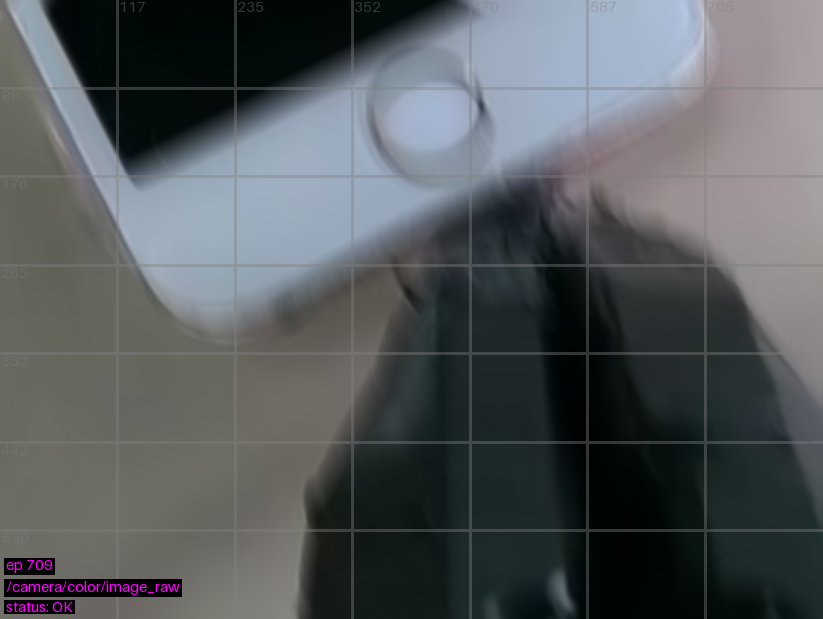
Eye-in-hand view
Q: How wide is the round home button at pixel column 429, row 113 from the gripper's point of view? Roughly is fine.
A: Maybe 1 cm.
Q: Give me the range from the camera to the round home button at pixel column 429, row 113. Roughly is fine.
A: That's 10 cm.
